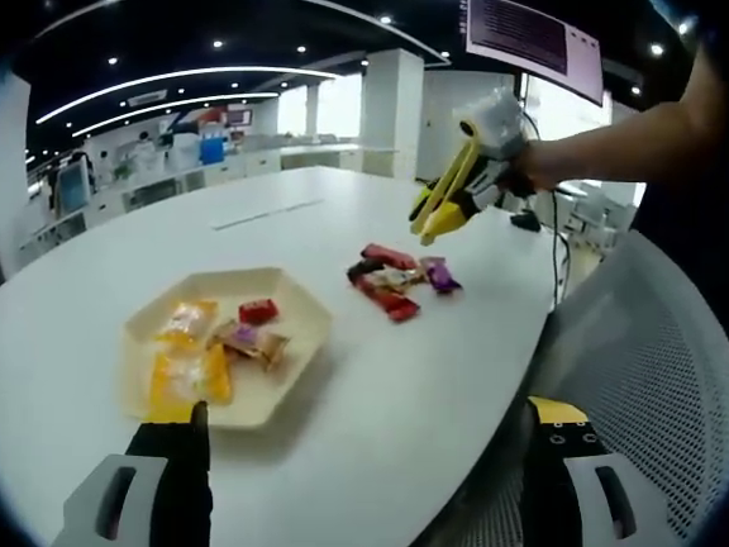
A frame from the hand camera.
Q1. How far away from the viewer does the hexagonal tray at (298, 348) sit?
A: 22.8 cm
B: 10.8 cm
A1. A

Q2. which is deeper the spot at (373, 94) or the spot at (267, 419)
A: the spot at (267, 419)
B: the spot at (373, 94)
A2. B

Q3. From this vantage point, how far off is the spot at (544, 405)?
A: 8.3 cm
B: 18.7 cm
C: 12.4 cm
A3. A

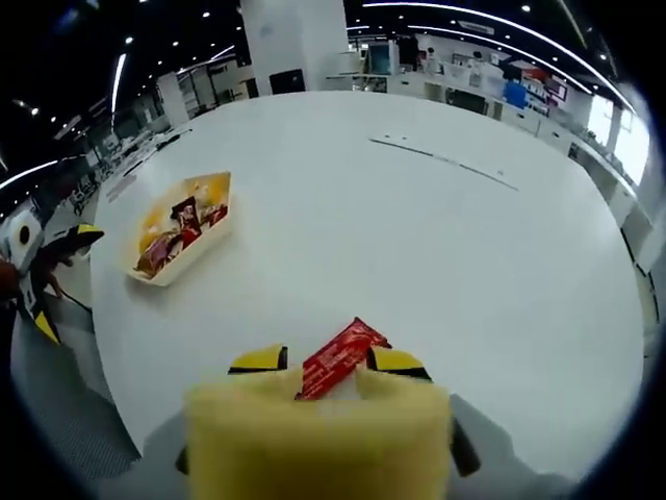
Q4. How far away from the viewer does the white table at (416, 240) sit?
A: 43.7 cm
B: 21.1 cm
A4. B

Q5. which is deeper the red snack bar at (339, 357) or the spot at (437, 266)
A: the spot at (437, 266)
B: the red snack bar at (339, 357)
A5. A

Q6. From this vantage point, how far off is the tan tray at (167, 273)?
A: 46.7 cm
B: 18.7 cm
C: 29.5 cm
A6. B

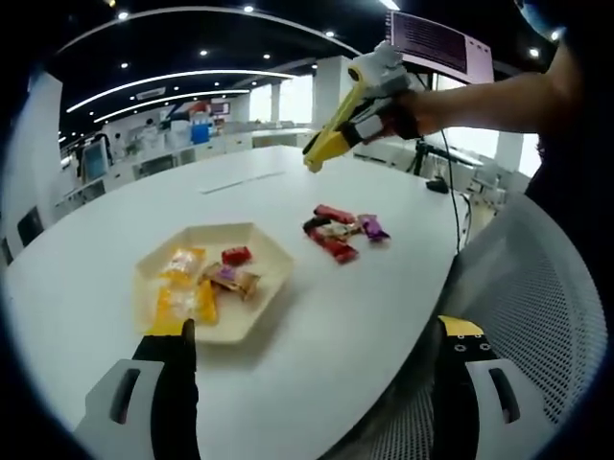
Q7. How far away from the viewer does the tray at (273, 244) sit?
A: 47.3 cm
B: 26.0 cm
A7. B

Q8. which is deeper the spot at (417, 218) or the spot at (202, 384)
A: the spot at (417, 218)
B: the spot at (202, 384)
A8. A

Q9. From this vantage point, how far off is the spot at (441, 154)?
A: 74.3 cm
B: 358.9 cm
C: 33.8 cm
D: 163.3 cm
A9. A

